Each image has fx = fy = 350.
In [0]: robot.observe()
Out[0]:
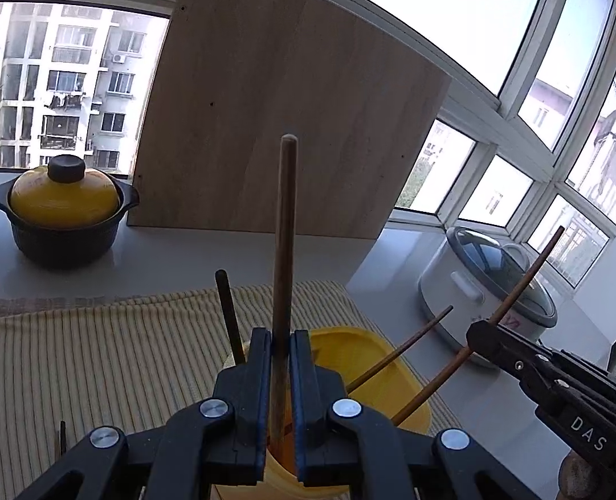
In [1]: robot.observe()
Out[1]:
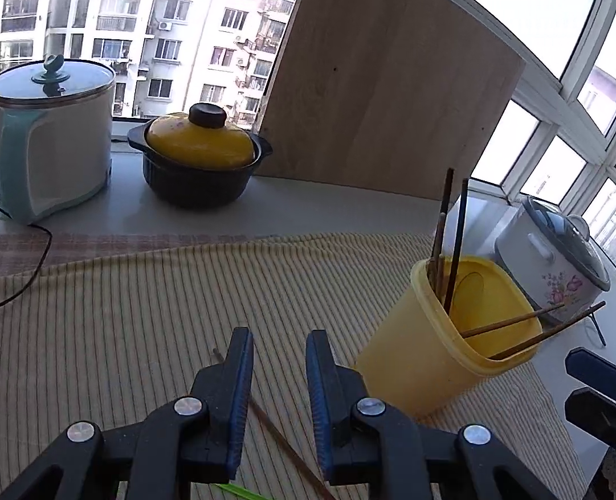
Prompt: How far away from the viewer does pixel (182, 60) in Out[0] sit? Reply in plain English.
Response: Somewhere near 0.393 m.

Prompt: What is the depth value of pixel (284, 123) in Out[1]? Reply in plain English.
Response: Pixel (284, 123) in Out[1] sits about 0.529 m away.

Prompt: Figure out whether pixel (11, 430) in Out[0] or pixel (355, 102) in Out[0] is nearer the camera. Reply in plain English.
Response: Looks like pixel (11, 430) in Out[0].

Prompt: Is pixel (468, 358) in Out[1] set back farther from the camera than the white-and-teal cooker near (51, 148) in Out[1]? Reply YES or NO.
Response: NO

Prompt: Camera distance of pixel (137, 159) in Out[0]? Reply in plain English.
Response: I'd say 0.440 m.

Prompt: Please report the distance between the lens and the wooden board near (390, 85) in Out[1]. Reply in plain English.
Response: Approximately 0.553 m.

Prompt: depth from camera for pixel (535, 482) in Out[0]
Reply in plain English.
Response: Roughly 0.377 m from the viewpoint.

